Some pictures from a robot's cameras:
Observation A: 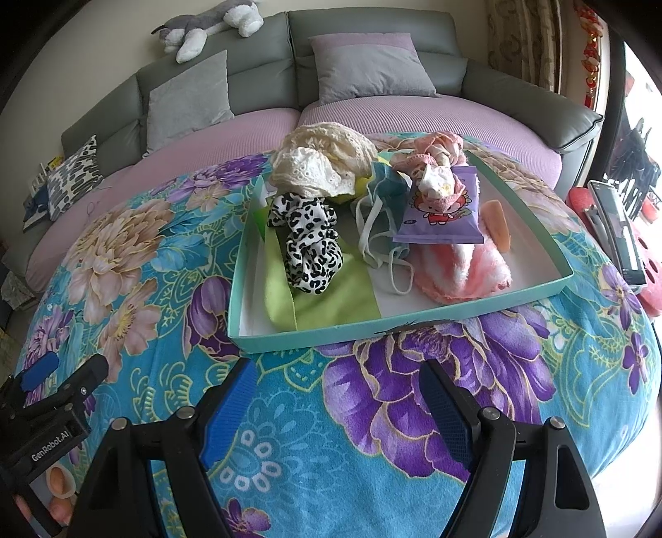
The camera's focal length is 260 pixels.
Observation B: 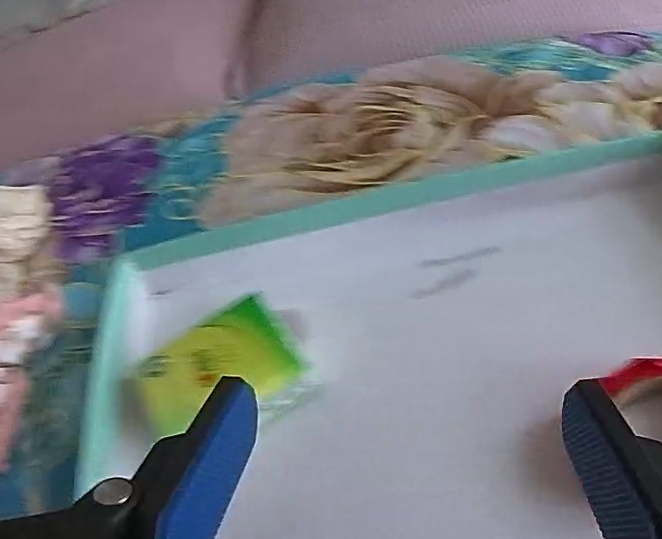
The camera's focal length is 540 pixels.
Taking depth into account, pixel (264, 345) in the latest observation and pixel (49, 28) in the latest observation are 78 cm apart.
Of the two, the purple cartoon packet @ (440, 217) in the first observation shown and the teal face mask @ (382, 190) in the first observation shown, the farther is the teal face mask.
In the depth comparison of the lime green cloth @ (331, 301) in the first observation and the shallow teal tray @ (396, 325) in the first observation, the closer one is the shallow teal tray.
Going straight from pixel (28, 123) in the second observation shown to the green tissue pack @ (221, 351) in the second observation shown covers 44 cm.
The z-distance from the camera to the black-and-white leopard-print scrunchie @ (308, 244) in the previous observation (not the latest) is 18 cm.
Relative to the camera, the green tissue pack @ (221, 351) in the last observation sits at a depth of 21 cm.
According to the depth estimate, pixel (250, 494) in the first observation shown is 12 cm from the camera.
